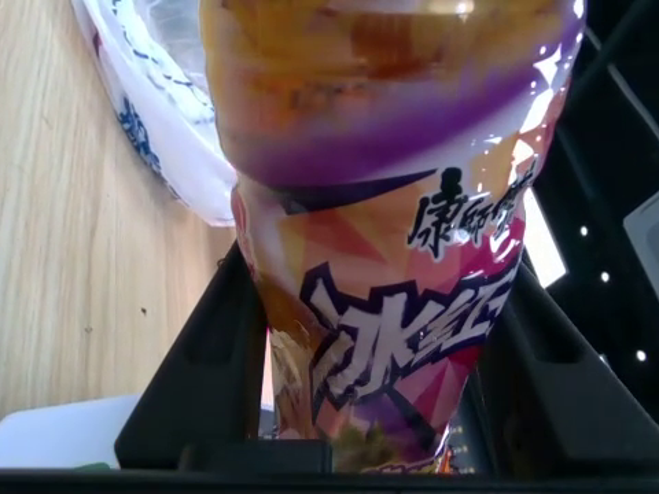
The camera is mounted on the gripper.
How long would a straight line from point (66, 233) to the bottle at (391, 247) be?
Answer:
6.5 inches
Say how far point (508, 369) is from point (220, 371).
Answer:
2.1 inches
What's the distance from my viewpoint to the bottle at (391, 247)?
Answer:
2.8 inches
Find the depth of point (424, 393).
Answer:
3.5 inches
